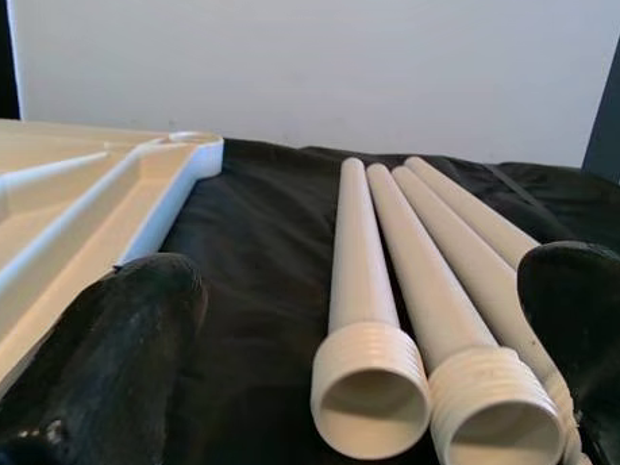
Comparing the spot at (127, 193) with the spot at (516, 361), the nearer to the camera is the spot at (516, 361).
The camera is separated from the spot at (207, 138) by 22.6 inches.
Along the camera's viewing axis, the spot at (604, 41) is 29.4 inches out.
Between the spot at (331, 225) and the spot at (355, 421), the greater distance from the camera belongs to the spot at (331, 225).
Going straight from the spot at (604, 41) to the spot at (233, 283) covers 26.9 inches.
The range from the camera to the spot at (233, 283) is 13.3 inches.
